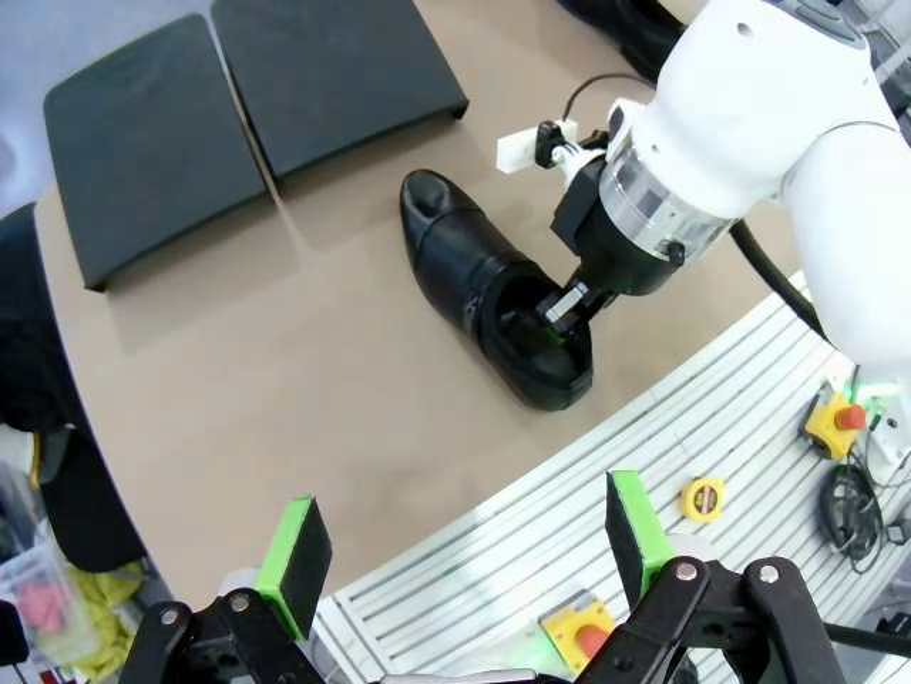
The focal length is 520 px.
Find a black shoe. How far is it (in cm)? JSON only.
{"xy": [476, 278], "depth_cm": 44.3}
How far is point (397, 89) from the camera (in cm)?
48.1
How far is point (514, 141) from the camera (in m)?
0.361
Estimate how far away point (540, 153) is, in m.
0.366
